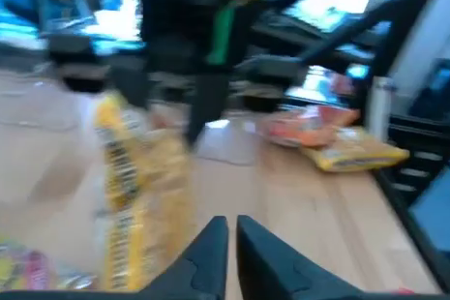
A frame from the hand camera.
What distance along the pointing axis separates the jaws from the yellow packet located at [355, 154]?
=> 35.9 cm
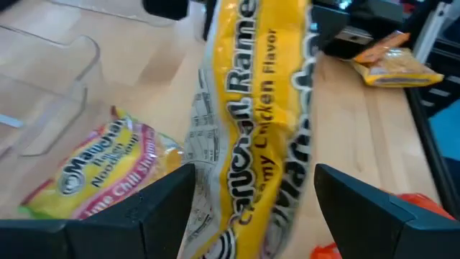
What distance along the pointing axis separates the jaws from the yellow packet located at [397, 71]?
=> 33.8 cm
